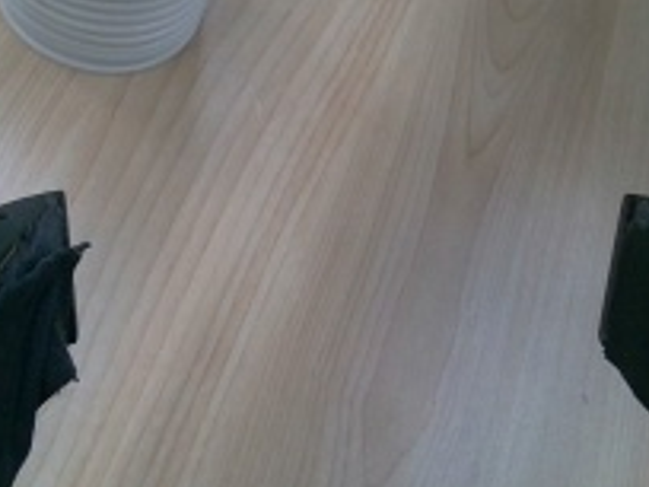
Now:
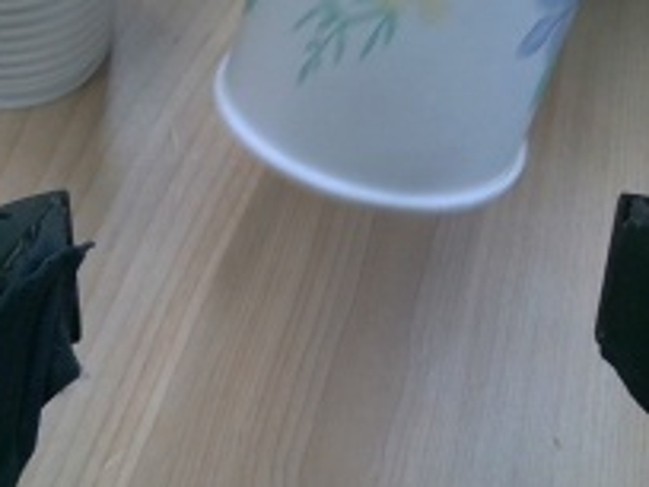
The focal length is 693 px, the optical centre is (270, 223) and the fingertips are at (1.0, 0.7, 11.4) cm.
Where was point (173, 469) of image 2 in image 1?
[256, 399]
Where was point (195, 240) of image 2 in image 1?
[276, 200]
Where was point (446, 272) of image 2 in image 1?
[495, 241]
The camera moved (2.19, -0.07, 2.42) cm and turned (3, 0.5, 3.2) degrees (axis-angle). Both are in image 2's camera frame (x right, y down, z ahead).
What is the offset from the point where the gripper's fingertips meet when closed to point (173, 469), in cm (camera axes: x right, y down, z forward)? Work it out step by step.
In image 1: (256, 399)
Lens distortion: small
With the camera's turn undone = (256, 399) rotated by (-3, -0.5, -3.2) degrees = (261, 439)
Disparity in x = 261 − 173 = 88 px
Pixels from centre = 261 − 270 = -9 px
Depth = (focal length × move right − pixels from centre × move ahead) ÷ disparity = (693 × 2.19 − (-9) × 2.42) ÷ 88 = (1517.67 − (-21.78)) ÷ 88 = 1539.45 ÷ 88 = 17.5 cm
Right of the camera = (x − centre x) × depth ÷ focal length = (173 − 270) × 17.5 ÷ 693 = -2.4 cm
Down from the camera = (y − centre y) × depth ÷ focal length = (469 − 223) × 17.5 ÷ 693 = 6.2 cm
From the fingertips = (right, down, depth) − fingertips = (-2.4, 6.2, 17.5) − (1.0, 0.7, 11.4) = (-3.4, 5.5, 6.1) cm
If I closed now, would that point be between the fingertips? no
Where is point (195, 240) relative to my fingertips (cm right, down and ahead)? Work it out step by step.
In image 1: (276, 200)
Lens distortion: small
With the camera's turn undone = (276, 200) rotated by (-3, -0.5, -3.2) degrees = (270, 236)
Disparity in x = 270 − 195 = 75 px
Pixels from centre = 270 − 270 = 0 px
Depth = (focal length × move right − pixels from centre × move ahead) ÷ disparity = (693 × 2.19 − 0 × 2.42) ÷ 75 = (1517.67 − 0) ÷ 75 = 1517.67 ÷ 75 = 20.2 cm
Right of the camera = (x − centre x) × depth ÷ focal length = (195 − 270) × 20.2 ÷ 693 = -2.2 cm
Down from the camera = (y − centre y) × depth ÷ focal length = (240 − 223) × 20.2 ÷ 693 = 0.5 cm
From the fingertips = (right, down, depth) − fingertips = (-2.2, 0.5, 20.2) − (1.0, 0.7, 11.4) = (-3.2, -0.2, 8.8) cm
If I closed now, would that point be between the fingertips? no
